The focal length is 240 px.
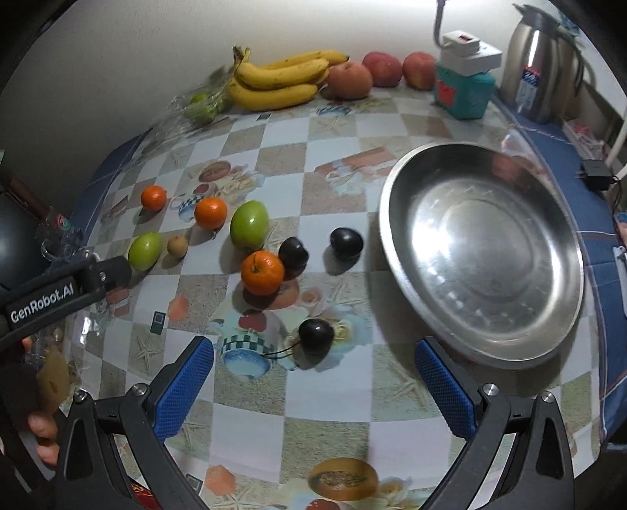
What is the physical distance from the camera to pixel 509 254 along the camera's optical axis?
176 mm

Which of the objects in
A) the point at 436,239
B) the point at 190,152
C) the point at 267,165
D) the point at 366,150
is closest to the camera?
the point at 436,239

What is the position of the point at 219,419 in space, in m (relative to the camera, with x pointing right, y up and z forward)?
(-0.080, -0.128, 0.167)

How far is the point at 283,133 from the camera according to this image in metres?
0.296

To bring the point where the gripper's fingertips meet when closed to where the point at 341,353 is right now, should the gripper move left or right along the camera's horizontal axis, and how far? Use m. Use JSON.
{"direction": "right", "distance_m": 0.021}

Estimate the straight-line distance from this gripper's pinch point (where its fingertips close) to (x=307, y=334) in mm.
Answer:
42

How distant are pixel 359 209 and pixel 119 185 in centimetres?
47.7

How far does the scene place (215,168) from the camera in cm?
29.7

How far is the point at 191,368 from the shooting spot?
8.3 centimetres

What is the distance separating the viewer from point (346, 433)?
0.486 feet

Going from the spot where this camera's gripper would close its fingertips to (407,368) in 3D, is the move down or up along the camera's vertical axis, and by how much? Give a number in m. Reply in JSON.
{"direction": "down", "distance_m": 0.038}

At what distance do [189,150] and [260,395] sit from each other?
38.2 centimetres

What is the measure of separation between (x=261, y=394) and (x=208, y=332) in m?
0.075

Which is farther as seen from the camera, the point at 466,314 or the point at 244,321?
the point at 244,321

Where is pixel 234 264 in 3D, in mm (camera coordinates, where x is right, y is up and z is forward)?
(-76, 5, 227)

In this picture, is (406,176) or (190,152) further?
(190,152)

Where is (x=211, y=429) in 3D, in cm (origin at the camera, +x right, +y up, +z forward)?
(-8.8, -14.0, 16.3)

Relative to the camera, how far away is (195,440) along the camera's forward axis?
15.9cm

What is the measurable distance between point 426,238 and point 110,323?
0.386 meters

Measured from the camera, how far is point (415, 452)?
0.130 meters

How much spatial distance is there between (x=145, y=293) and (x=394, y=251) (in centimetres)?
26.9

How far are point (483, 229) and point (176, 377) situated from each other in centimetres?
26.2

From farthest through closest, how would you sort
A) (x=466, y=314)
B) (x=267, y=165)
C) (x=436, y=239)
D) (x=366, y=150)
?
(x=267, y=165) > (x=366, y=150) > (x=436, y=239) > (x=466, y=314)

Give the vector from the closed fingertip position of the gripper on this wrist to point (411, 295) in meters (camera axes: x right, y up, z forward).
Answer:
(0.065, 0.019, 0.023)

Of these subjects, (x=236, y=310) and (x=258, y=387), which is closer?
(x=258, y=387)

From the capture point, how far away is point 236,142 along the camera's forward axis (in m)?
0.312

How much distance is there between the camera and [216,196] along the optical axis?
271mm
